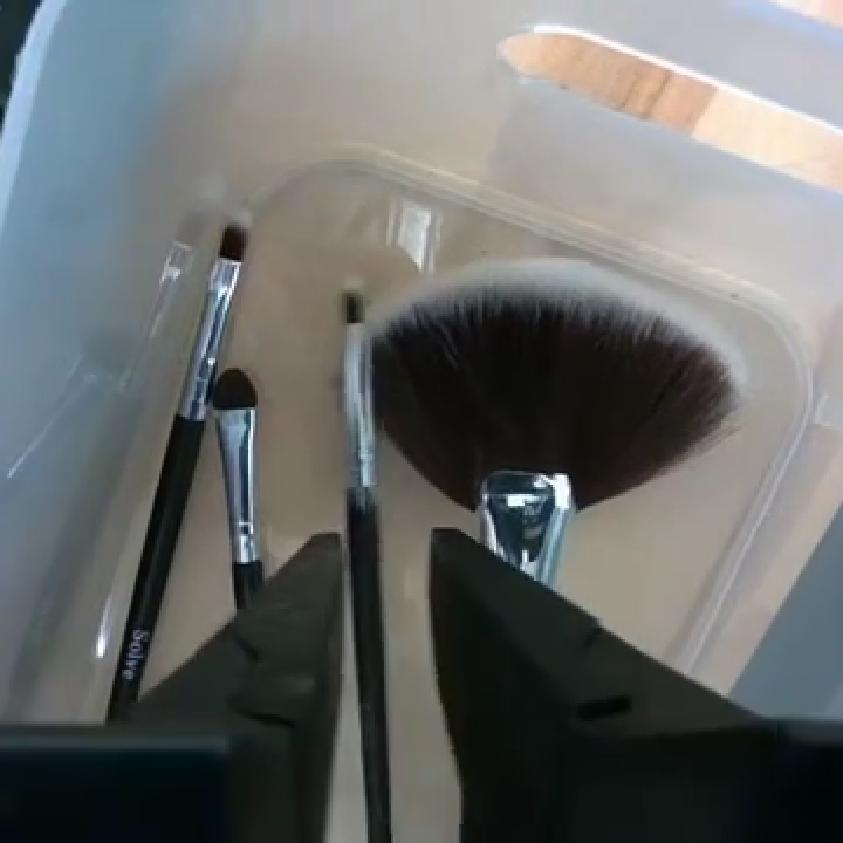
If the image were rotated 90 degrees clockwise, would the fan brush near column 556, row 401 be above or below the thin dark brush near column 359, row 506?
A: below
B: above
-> A: below
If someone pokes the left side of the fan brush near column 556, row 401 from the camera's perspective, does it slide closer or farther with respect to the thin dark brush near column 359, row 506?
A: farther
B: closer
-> A: farther
